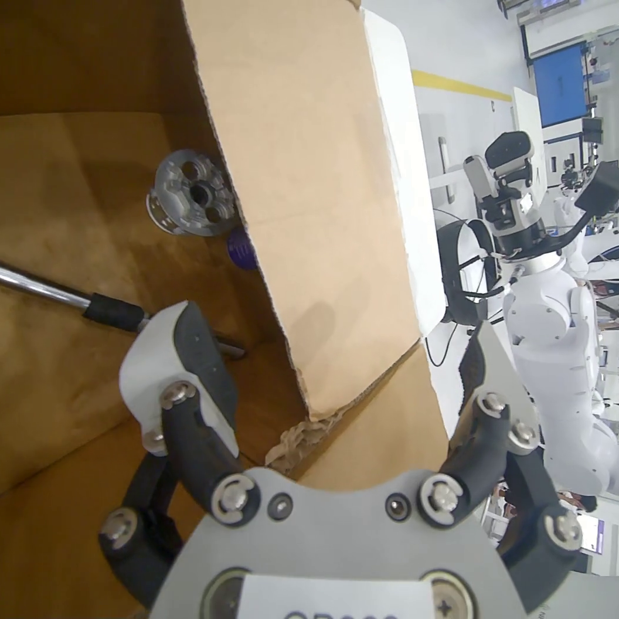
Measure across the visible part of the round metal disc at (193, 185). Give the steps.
Actual span ≈ 5.6 cm
Edges: (190, 234), (196, 152)
Span in pixels = √((196 - 190)² + (234 - 152)²) = 82 px
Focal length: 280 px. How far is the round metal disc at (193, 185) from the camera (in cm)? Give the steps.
Depth = focal length × actual span / span in pixels = 280 × 5.6 / 82 = 19.1 cm
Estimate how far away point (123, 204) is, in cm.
20.0
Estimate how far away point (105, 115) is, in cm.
18.7
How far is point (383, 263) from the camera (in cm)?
19.7
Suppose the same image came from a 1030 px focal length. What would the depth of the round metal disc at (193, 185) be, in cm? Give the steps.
Depth = focal length × actual span / span in pixels = 1030 × 5.6 / 82 = 70.3 cm
